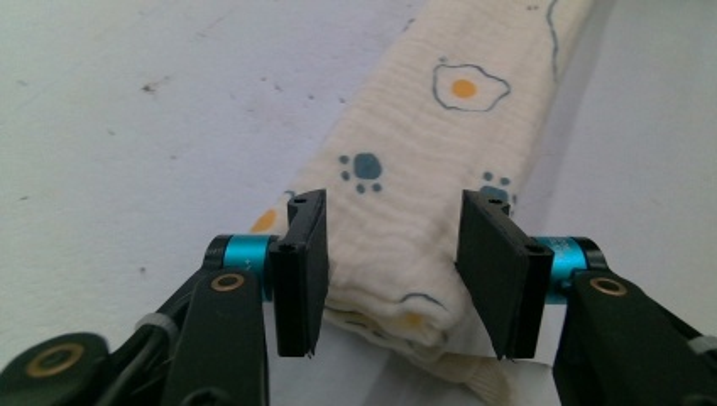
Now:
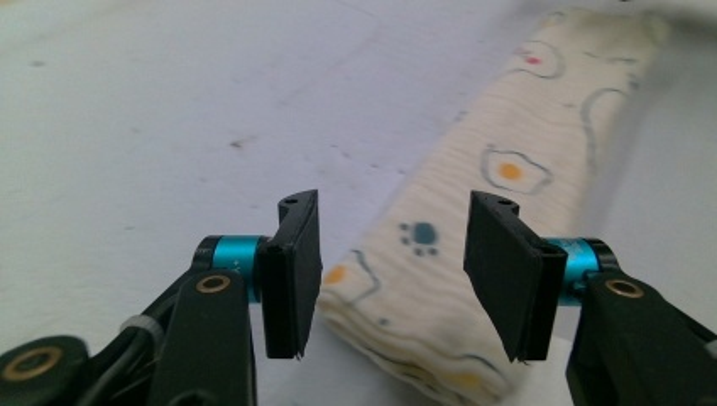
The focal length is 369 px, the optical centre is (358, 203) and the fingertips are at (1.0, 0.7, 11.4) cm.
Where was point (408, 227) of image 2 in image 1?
[348, 160]
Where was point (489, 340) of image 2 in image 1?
[431, 275]
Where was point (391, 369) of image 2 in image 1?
[334, 319]
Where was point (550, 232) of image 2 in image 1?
[509, 151]
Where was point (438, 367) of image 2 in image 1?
[382, 314]
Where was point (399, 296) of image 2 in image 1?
[338, 242]
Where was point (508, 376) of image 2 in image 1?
[452, 308]
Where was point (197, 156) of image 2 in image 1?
[102, 106]
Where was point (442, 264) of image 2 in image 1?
[386, 202]
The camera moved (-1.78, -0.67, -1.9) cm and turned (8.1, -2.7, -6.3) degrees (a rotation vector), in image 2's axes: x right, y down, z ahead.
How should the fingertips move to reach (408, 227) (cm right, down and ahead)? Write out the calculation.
Match in image 1: (348, 160)
Lens distortion: small
Without the rotation = (348, 160) rotated by (-8.1, 2.7, 6.3) degrees = (367, 212)
Shift in x = 367 - 408 = -41 px
Pixels from centre = 367 - 358 = 9 px
Depth = (focal length * move right - pixels from centre * move ahead) / shift = (369 * (-1.78) - 9 * (-1.9)) / (-41) = (-656.82 - (-17.1)) / (-41) = -639.72 / (-41) = 15.6 cm
Right of the camera = (x - centre x) * depth / focal length = (408 - 358) * 15.6 / 369 = 2.1 cm
Down from the camera = (y - centre y) * depth / focal length = (227 - 203) * 15.6 / 369 = 1.0 cm
From the fingertips = (right, down, depth) - fingertips = (2.1, 1.0, 15.6) - (1.0, 0.7, 11.4) = (1.1, 0.3, 4.2) cm
Would closing now pinch that exact spot? no
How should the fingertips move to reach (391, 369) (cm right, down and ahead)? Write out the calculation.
Match in image 1: (334, 319)
Lens distortion: small
Without the rotation = (334, 319) rotated by (-8.1, 2.7, 6.3) degrees = (334, 376)
Shift in x = 334 - 391 = -57 px
Pixels from centre = 334 - 358 = -24 px
Depth = (focal length * move right - pixels from centre * move ahead) / shift = (369 * (-1.78) - (-24) * (-1.9)) / (-57) = (-656.82 - 45.6) / (-57) = -702.42 / (-57) = 12.3 cm
Right of the camera = (x - centre x) * depth / focal length = (391 - 358) * 12.3 / 369 = 1.1 cm
Down from the camera = (y - centre y) * depth / focal length = (369 - 203) * 12.3 / 369 = 5.5 cm
From the fingertips = (right, down, depth) - fingertips = (1.1, 5.5, 12.3) - (1.0, 0.7, 11.4) = (0.1, 4.8, 0.9) cm
Would closing now pinch that exact spot? no
